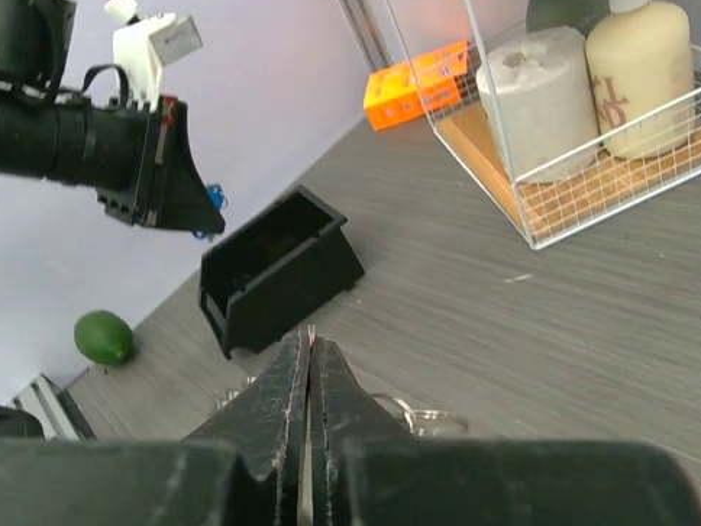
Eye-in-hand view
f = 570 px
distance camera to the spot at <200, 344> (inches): 25.4
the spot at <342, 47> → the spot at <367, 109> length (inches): 7.1
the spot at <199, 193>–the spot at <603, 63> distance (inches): 14.1
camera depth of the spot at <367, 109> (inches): 32.3
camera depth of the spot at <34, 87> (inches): 13.7
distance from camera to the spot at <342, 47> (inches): 36.9
